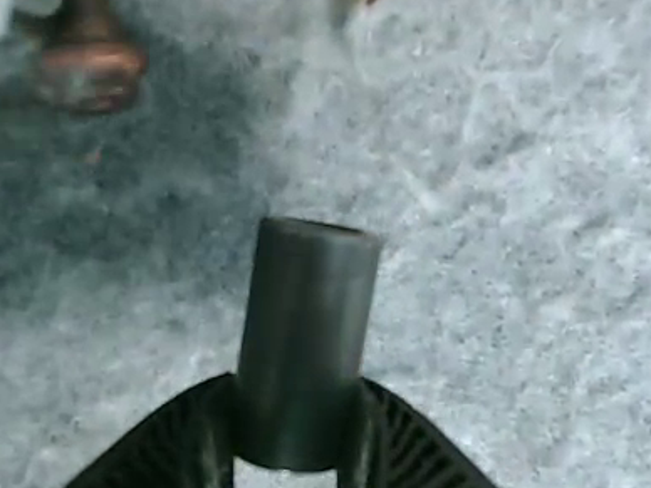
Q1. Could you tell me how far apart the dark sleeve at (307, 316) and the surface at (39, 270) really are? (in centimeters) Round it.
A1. Approx. 7cm

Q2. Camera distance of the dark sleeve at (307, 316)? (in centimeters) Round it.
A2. Approx. 11cm

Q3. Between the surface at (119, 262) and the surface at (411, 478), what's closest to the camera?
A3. The surface at (411, 478)

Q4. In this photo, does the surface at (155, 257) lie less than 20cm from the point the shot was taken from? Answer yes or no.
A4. Yes

